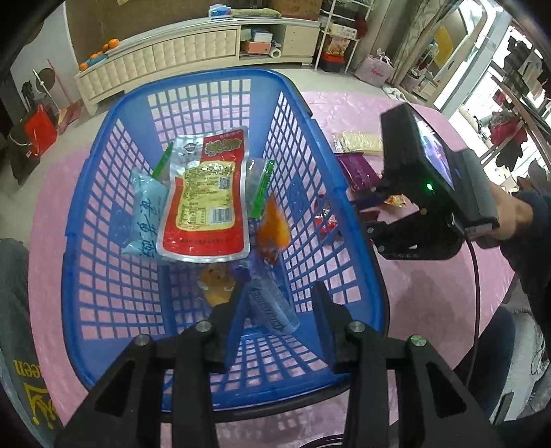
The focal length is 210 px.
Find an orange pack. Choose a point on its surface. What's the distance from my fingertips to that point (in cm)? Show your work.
Where the fingertips would meet: pixel (278, 286), depth ≈ 13.1 cm
Orange pack: pixel (274, 227), depth ≈ 18.2 cm
Ahead = object depth − fingertip depth = 18.2 − 13.1 = 5.1 cm
Right of the fingertips ≈ -0.4 cm
Down from the fingertips ≈ -3.7 cm
Straight-line distance = √(ahead² + right² + down²) = √(5.1² + (-0.4)² + (-3.7)²) = 6.3 cm
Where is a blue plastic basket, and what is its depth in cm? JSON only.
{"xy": [348, 221], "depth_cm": 10.8}
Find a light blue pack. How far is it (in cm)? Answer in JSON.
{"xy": [145, 213], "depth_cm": 14.5}
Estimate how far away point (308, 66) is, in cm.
125.4
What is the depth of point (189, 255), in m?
0.153
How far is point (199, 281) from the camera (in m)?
0.176
